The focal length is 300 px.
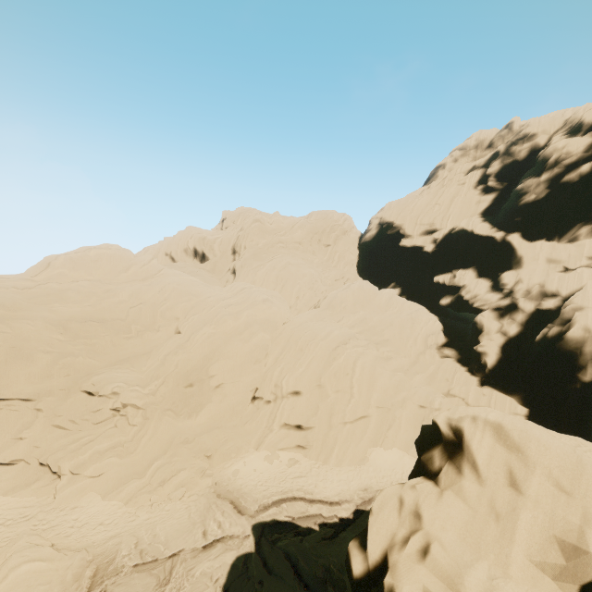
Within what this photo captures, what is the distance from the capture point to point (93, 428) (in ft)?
66.3

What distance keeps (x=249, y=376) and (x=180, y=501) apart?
959 centimetres

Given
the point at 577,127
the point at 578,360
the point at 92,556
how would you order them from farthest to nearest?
1. the point at 577,127
2. the point at 578,360
3. the point at 92,556

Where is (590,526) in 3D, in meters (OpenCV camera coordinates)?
(5.17, 4.05, 5.19)

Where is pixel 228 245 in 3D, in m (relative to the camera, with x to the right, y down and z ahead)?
(-10.59, -7.85, 46.09)

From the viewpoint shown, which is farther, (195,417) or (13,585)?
(195,417)

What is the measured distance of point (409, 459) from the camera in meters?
24.3

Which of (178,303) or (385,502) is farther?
(178,303)

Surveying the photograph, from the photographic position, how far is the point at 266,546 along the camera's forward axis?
1588cm

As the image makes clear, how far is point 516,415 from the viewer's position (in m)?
26.6

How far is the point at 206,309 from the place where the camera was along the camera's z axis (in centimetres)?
2716

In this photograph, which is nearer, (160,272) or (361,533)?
(361,533)

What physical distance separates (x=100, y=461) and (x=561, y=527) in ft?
74.4

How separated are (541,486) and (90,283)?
31102 millimetres

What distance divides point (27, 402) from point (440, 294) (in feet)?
135

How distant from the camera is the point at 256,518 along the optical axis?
17641mm

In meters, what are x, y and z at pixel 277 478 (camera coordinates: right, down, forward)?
(-1.37, 13.16, 21.33)

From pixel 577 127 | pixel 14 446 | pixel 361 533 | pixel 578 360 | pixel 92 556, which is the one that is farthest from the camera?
pixel 577 127

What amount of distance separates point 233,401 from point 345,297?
17.2 m

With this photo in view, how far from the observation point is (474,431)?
7270 mm

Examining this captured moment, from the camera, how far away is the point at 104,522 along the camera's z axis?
648 inches

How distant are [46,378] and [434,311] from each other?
3971 cm

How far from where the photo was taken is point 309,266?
4188 cm
